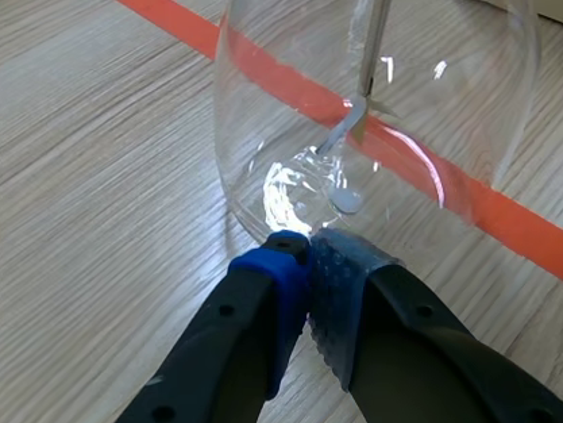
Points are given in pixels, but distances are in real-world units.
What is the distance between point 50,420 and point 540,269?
165 mm

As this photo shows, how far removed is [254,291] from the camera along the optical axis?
0.321ft

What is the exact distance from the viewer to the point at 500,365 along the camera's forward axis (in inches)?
2.95

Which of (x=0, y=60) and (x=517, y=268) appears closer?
(x=517, y=268)

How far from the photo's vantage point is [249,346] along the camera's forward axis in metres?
0.087

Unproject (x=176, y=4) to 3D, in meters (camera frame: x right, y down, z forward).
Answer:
(-0.054, -0.106, 0.274)

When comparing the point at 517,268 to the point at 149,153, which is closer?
the point at 517,268

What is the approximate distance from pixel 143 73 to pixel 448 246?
0.501 feet

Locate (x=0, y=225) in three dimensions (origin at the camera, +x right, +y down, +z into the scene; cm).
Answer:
(-10.4, 0.5, 19.2)

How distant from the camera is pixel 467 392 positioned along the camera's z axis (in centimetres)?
7.1

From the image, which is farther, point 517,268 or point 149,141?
point 149,141

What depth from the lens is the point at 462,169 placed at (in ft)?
0.677

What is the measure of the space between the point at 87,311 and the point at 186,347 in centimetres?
10.5

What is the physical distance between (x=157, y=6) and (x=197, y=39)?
0.120 feet

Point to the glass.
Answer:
(371, 87)

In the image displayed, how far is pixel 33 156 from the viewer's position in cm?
21.2

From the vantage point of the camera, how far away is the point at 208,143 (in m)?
0.217

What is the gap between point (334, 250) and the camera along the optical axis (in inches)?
4.45
